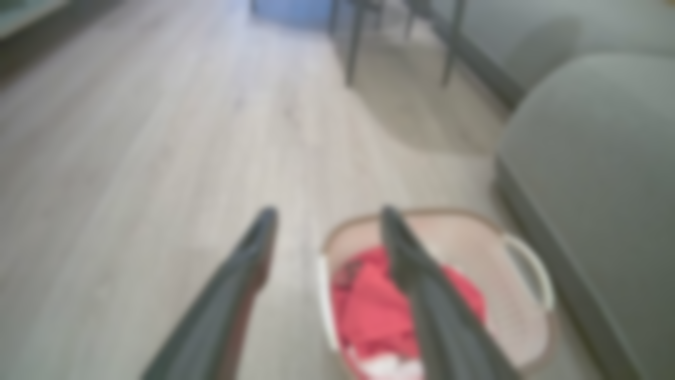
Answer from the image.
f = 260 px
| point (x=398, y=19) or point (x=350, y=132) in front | Point (x=350, y=132). |
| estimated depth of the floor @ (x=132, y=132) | 73.1 cm. |
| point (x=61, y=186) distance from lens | 59.5 cm. |
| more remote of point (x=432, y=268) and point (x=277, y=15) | Point (x=277, y=15). |
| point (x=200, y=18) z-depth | 133.4 cm. |
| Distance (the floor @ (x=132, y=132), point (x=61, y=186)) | 22.0 cm. |
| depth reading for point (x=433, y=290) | 6.9 cm. |
